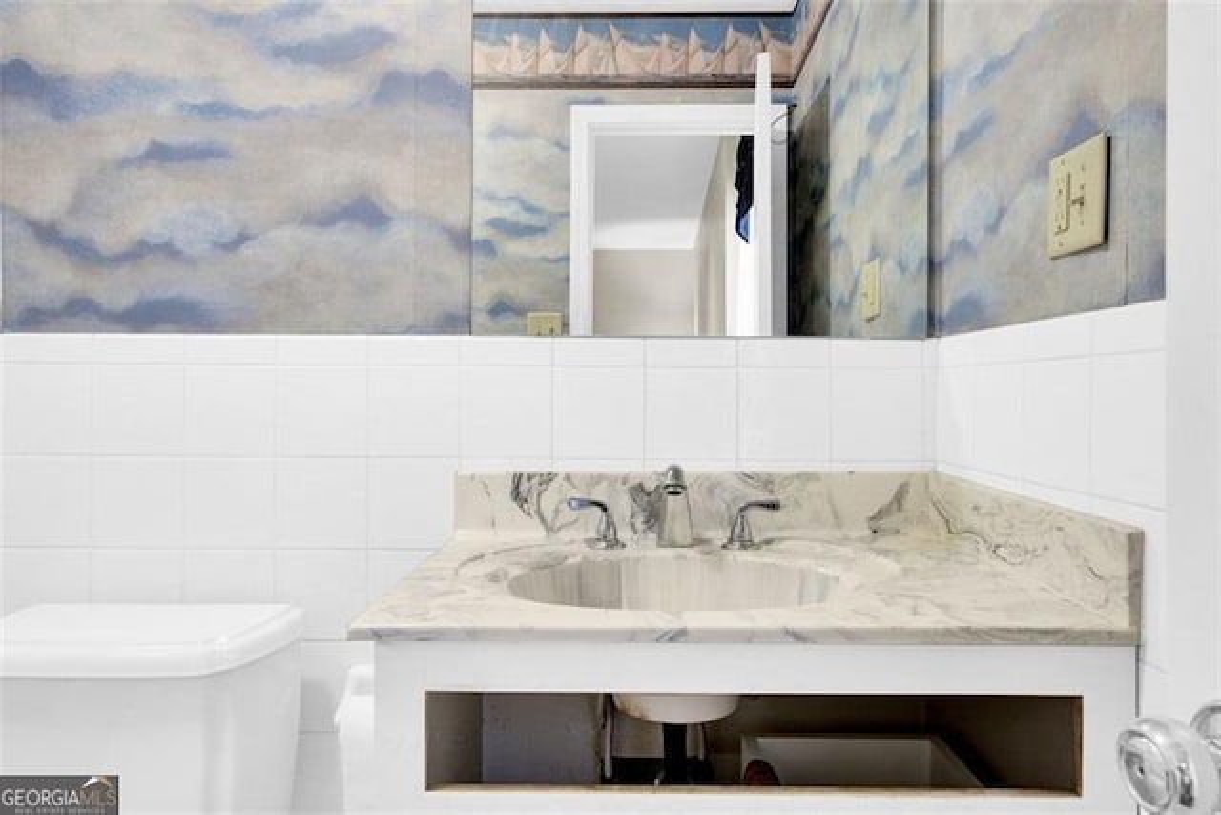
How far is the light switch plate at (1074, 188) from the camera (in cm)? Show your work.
Edges: (1079, 143), (1076, 253)
Real size ≈ 12.6 cm
Apparent size = √((1079 − 1076)² + (253 − 143)²) = 110 px
Focal length ≈ 890 px
Depth = focal length × real size / apparent size = 890 × 12.6 / 110 = 101.9 cm
